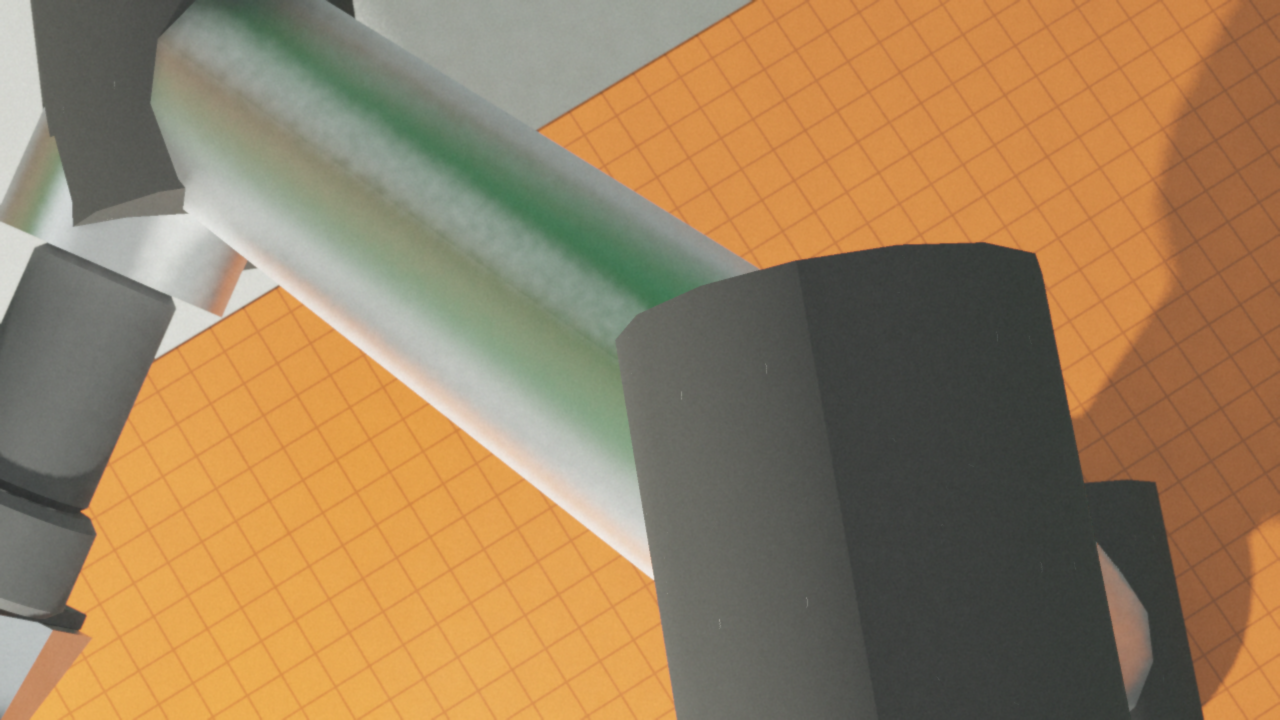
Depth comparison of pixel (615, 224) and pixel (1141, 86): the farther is pixel (1141, 86).
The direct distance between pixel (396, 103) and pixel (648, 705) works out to 45.3 cm.
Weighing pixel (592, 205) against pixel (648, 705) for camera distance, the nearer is pixel (592, 205).
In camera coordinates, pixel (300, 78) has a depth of 75.5 cm.
